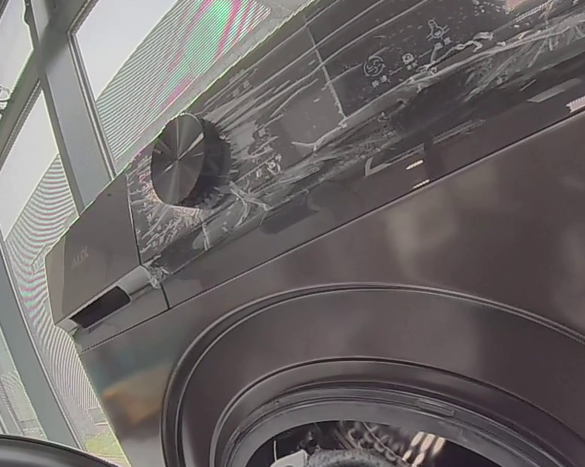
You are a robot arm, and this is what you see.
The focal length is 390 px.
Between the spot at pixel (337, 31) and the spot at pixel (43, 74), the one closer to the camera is the spot at pixel (337, 31).
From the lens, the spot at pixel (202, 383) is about 29.3 cm away.
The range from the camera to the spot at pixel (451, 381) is 19.4 cm.
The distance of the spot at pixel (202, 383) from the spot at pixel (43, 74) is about 158.2 cm.
